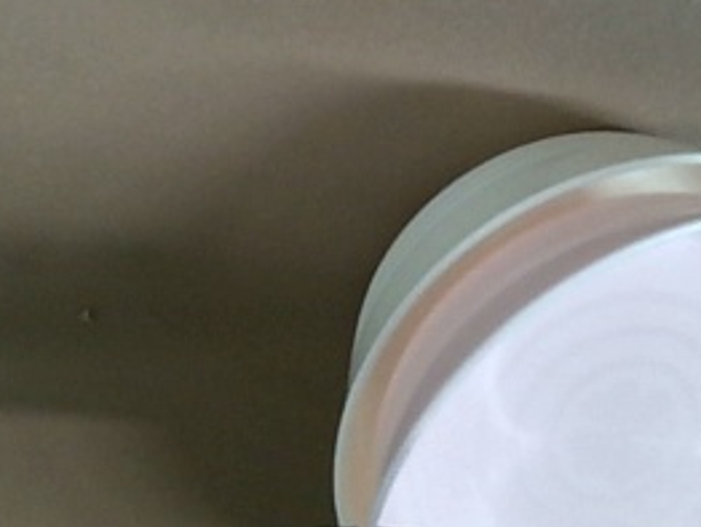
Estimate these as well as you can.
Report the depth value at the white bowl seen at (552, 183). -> Measured from the camera, the white bowl seen at (552, 183) is 0.165 meters away.
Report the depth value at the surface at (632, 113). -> Measured from the camera, the surface at (632, 113) is 0.205 meters away.
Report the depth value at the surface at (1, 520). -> Measured from the camera, the surface at (1, 520) is 0.224 meters away.
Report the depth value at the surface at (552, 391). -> Measured from the camera, the surface at (552, 391) is 0.180 meters away.
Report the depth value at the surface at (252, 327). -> Measured from the camera, the surface at (252, 327) is 0.213 meters away.
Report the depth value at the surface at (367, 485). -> Measured from the camera, the surface at (367, 485) is 0.169 meters away.
